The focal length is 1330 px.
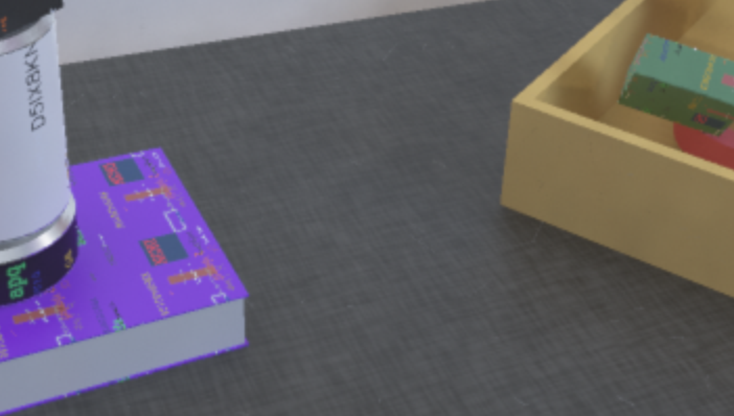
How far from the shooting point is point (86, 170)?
776 mm

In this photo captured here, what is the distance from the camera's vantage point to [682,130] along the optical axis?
2.854 ft

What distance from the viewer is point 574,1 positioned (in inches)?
41.45

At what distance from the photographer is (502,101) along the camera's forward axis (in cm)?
92.2

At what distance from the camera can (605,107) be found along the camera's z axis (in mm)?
904

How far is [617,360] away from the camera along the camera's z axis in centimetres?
71.2
